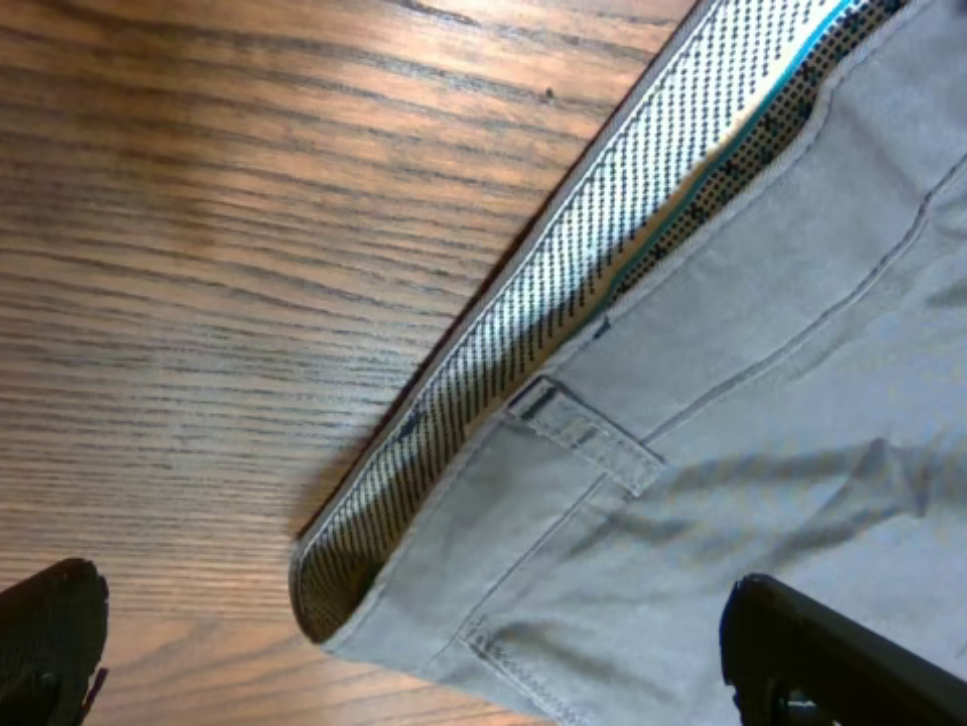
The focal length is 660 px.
Where does the grey shorts at [772, 412] sit, left or right, with respect to the gripper? Answer: right
Along the approach axis only, how far from the fingertips to the grey shorts at [772, 412], in mm? A rough figure will do. Answer: 57 millimetres
